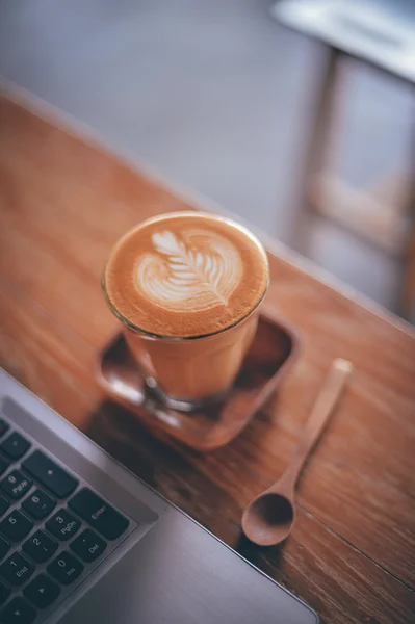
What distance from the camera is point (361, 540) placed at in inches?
18.0

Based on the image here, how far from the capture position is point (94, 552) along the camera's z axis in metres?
0.42

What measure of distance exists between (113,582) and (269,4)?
7.56ft

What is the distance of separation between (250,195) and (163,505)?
4.24ft

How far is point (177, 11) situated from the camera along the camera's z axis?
219 centimetres

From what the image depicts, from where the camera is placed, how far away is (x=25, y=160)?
2.38 ft

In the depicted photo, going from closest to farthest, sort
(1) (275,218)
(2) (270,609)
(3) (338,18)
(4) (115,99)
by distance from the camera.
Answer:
(2) (270,609), (3) (338,18), (1) (275,218), (4) (115,99)

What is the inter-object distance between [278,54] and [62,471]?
6.39 feet

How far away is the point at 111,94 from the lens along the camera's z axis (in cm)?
190

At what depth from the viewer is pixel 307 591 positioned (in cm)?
43

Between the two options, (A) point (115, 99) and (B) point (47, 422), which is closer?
(B) point (47, 422)

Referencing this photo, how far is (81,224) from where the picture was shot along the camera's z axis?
2.18ft

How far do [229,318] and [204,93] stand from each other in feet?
5.40

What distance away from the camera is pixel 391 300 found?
54.3 inches

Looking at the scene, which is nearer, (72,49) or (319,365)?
(319,365)

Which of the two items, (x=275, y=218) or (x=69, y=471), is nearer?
(x=69, y=471)

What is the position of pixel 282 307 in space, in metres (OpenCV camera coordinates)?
(0.08, 0.00, 0.59)

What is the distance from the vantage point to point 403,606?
1.40 ft

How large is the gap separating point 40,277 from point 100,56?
5.49 ft

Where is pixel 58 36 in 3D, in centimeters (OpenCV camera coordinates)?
(-56, -103, 211)

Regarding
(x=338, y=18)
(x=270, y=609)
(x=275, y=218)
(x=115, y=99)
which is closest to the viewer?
(x=270, y=609)

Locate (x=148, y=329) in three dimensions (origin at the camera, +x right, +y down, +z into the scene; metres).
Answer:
(-0.05, 0.01, 0.43)

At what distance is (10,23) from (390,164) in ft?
5.00
